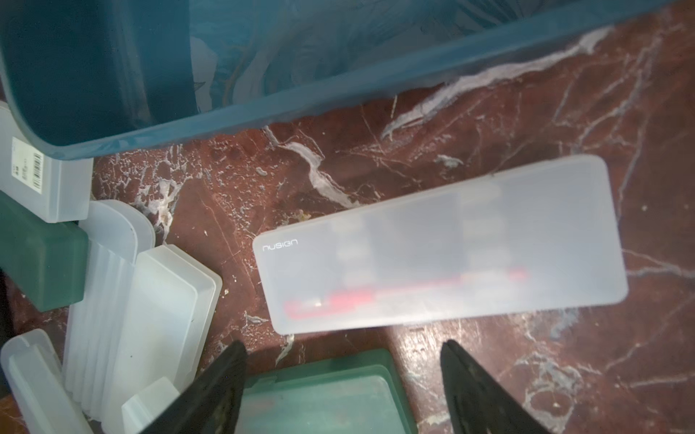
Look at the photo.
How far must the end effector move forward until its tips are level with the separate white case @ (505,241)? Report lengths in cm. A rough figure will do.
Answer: Along the tool axis, the separate white case @ (505,241) sits beyond the tool tip by 5 cm.
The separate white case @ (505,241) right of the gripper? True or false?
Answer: true
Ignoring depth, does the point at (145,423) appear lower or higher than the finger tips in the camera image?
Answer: In the camera image, the point at (145,423) appears lower than the finger tips.
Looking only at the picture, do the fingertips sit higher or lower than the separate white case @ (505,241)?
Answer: The fingertips are lower in the picture.
